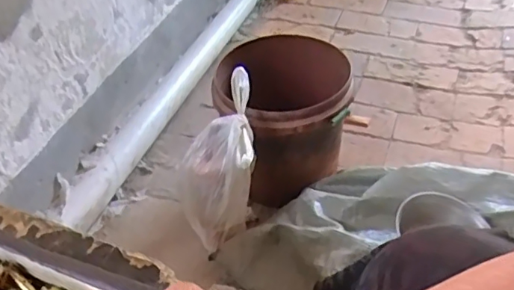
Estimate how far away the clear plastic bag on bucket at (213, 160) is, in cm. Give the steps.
Edge pixels: (236, 67), (209, 253)
Actual size ≈ 31.6 cm
Apparent size = √((236 - 209)² + (253 - 67)²) = 188 px
Focal length ≈ 530 px
Depth = focal length × actual size / apparent size = 530 × 31.6 / 188 = 89.1 cm
